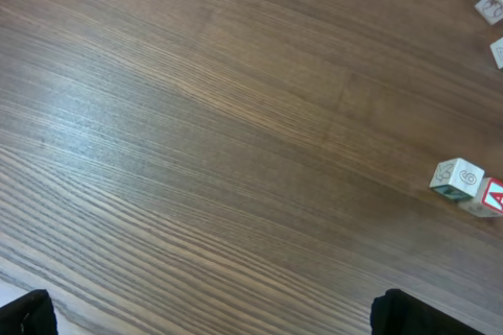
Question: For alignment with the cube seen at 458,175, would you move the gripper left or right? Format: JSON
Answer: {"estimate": "right"}

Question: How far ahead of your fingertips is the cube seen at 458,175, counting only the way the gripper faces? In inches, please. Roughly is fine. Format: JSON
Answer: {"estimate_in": 9}

